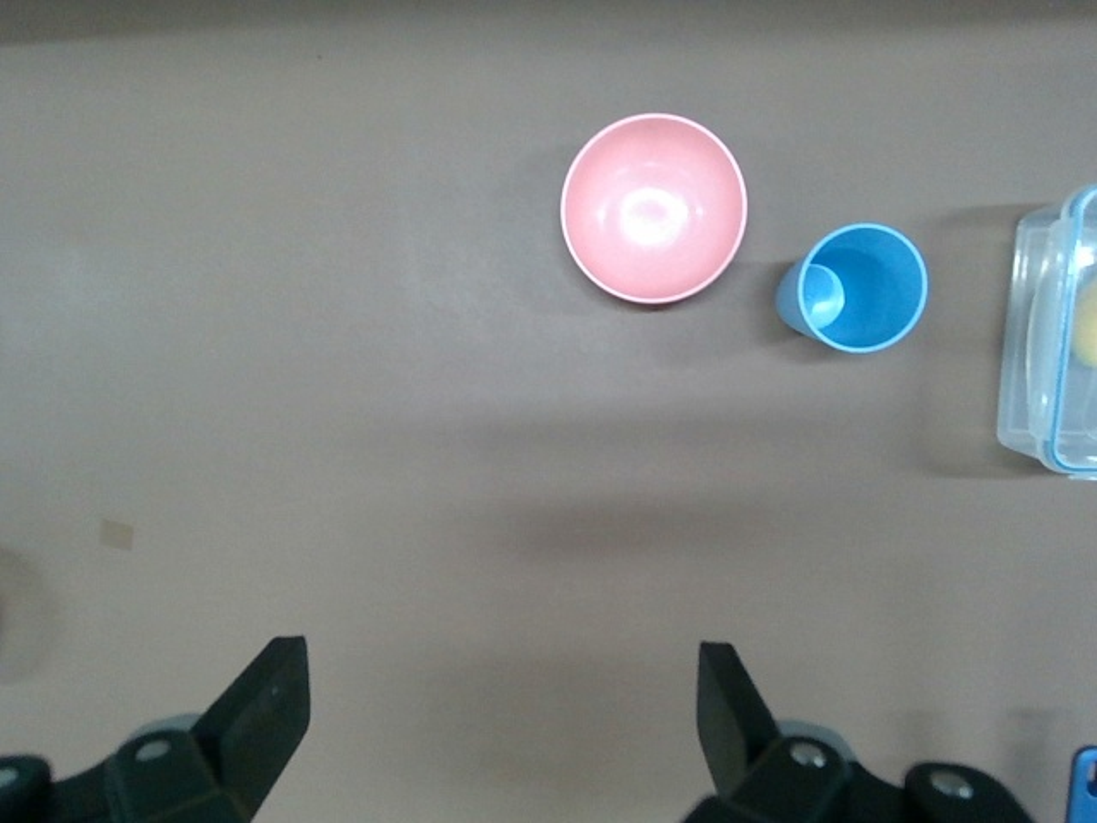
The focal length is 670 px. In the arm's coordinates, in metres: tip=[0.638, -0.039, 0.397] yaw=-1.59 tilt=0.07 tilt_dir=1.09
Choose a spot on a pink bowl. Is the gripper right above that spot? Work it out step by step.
Pink bowl: at (652, 208)
Where the gripper would land: (565, 444)
Gap right in the picture ≈ 0.072 m
Gap up in the picture ≈ 0.189 m
Picture right, in the arm's axes = (cos(yaw), sin(yaw)) = (cos(-1.59), sin(-1.59)) = (-0.019, -1.000)
Picture up, in the arm's axes = (-sin(yaw), cos(yaw)) = (1.000, -0.019)
Move = gap right × picture right + gap up × picture up = 0.072 × (-0.019, -1.000) + 0.189 × (1.000, -0.019) = (0.188, -0.076) m
Goal = tip + move = (0.638, -0.039) + (0.188, -0.076) = (0.826, -0.115) m
Distance to move = √(0.188² + (-0.076)²) = 0.203 m
Lined up (within 0.02 m)? 0.203 ≥ 0.02, so no
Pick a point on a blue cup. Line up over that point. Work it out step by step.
Blue cup: at (856, 287)
Where the gripper would land: (565, 444)
Gap right in the picture ≈ 0.227 m
Gap up in the picture ≈ 0.123 m
Picture right, in the arm's axes = (cos(yaw), sin(yaw)) = (cos(-1.59), sin(-1.59)) = (-0.019, -1.000)
Picture up, in the arm's axes = (-sin(yaw), cos(yaw)) = (1.000, -0.019)
Move = gap right × picture right + gap up × picture up = 0.227 × (-0.019, -1.000) + 0.123 × (1.000, -0.019) = (0.119, -0.229) m
Goal = tip + move = (0.638, -0.039) + (0.119, -0.229) = (0.757, -0.268) m
Distance to move = √(0.119² + (-0.229)²) = 0.258 m
Lined up before moving (within 0.02 m)? 0.258 ≥ 0.02, so no
